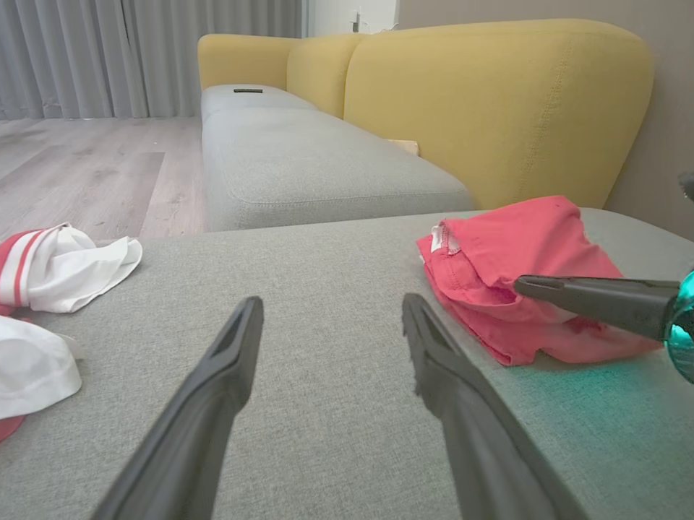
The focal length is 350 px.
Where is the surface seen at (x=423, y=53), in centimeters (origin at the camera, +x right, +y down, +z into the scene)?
(22.5, -60.6, 106.1)

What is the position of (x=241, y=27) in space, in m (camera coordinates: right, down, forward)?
(-0.964, -2.141, 3.231)

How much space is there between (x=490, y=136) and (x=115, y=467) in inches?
34.76

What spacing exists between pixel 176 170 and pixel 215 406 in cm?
209.7

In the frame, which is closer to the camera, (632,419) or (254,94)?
(632,419)

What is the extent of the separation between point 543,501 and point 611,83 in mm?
902

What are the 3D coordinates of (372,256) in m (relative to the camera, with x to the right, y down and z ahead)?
(0.027, -0.003, 0.385)

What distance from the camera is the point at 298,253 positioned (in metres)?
0.385

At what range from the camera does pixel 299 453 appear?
19.2 centimetres

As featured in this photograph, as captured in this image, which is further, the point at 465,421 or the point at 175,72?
the point at 175,72

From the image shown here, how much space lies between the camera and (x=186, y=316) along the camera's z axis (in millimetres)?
278

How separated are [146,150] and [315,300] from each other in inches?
94.54

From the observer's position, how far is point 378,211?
2.374ft

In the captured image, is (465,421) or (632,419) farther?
(632,419)

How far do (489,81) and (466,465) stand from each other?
92.2 cm

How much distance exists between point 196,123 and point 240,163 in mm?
2730

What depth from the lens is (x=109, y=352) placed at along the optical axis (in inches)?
9.43

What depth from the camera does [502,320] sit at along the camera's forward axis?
265 millimetres

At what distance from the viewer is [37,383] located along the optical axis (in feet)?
0.637

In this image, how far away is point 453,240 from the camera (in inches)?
12.91

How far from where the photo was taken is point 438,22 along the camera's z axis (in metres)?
1.475

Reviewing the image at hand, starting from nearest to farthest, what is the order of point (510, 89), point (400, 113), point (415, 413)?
point (415, 413) < point (510, 89) < point (400, 113)

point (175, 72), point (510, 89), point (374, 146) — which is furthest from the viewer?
point (175, 72)
